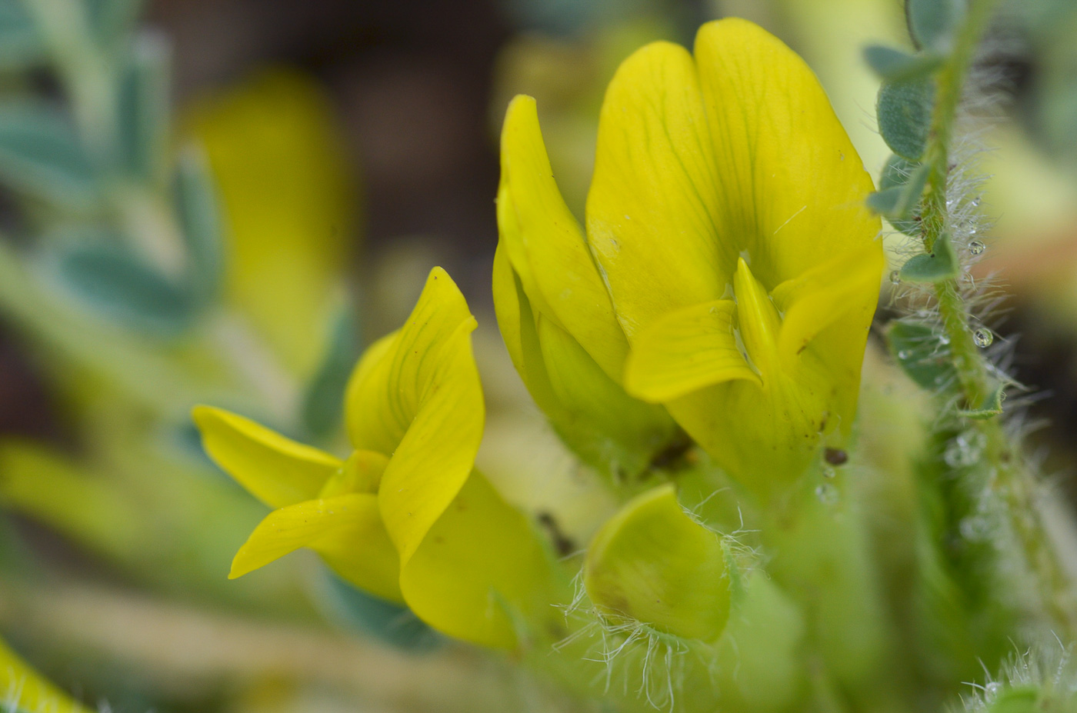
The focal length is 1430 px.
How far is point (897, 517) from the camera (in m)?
0.08
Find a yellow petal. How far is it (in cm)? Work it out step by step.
Pixel: (718, 172)
Opposite edges: (608, 282), (813, 78)
Size in pixels = √((813 − 608)² + (282 − 78)²) = 289 px
True size ≈ 1.2 cm
Distance from the camera = focal length × true size ÷ size in pixels = 1430 × 1.2 ÷ 289 = 5.9 cm
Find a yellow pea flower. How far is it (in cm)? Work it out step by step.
Pixel: (731, 245)
Opposite edges: (699, 32), (773, 488)
Size in pixels = √((773 − 699)² + (488 − 32)²) = 462 px
True size ≈ 1.9 cm
Distance from the camera = focal length × true size ÷ size in pixels = 1430 × 1.9 ÷ 462 = 5.9 cm
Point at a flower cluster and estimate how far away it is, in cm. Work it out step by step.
Pixel: (605, 354)
Opposite edges: (362, 586), (841, 128)
Size in pixels = √((841 − 362)² + (586 − 128)²) = 663 px
True size ≈ 2.7 cm
Distance from the camera = focal length × true size ÷ size in pixels = 1430 × 2.7 ÷ 663 = 5.8 cm
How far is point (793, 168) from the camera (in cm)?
5.8
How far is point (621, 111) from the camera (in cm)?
5.7
